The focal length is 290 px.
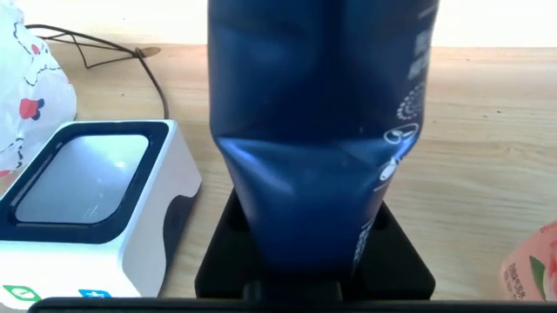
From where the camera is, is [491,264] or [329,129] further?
[491,264]

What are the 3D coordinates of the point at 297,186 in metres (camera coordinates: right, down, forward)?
(0.004, 0.006, 0.054)

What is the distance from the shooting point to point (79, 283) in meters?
0.148

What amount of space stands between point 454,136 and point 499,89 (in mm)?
101

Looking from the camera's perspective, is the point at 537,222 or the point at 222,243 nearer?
the point at 222,243

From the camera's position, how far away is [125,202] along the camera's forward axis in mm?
158

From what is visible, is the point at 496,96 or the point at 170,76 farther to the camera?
the point at 170,76

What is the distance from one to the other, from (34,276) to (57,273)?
0.051 ft

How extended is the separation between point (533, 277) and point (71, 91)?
451 mm

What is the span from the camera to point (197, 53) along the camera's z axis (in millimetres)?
454

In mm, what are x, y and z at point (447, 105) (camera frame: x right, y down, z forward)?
(188, -56, 314)

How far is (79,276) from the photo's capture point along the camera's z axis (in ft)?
0.474

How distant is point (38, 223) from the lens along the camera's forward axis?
6.03 inches

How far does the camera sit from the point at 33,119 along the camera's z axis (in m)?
0.289

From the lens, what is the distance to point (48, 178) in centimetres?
17.7

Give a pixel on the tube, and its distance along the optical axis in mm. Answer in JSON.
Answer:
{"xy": [322, 130], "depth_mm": 51}

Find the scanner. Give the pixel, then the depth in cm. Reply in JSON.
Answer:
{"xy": [87, 200], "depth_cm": 16.5}

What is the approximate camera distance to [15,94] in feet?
0.900

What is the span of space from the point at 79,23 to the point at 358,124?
1.886ft
